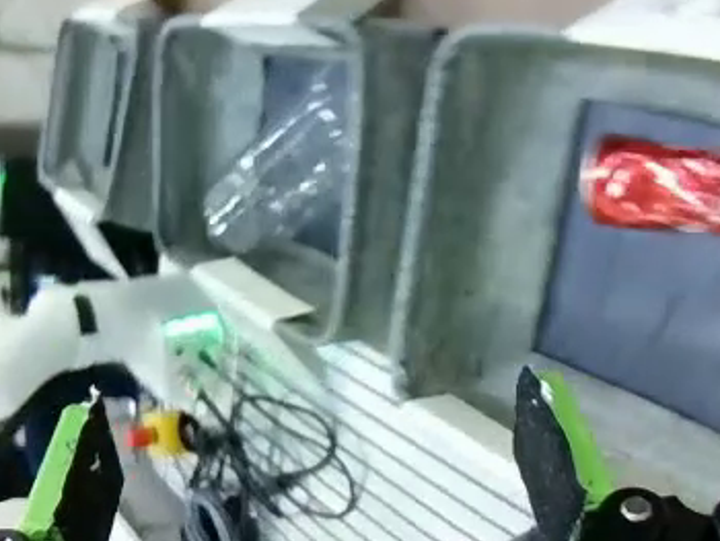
What's the z-distance of the red can from the camera? [cm] Return JSON.
Answer:
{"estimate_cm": 34.5}
Please determine how far apart the basket @ <449, 206> and the spot at <200, 134> are. [cm] Return JSON.
Answer:
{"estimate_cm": 33.8}
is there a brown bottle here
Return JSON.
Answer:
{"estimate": false}
Camera-wise, the spot at <282, 142> or the spot at <262, 492>, which is closer? Return JSON.
Answer:
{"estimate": "spot at <282, 142>"}
So how far away from us is the spot at <537, 97> in this picture? [cm] Return JSON.
Answer:
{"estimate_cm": 43.5}
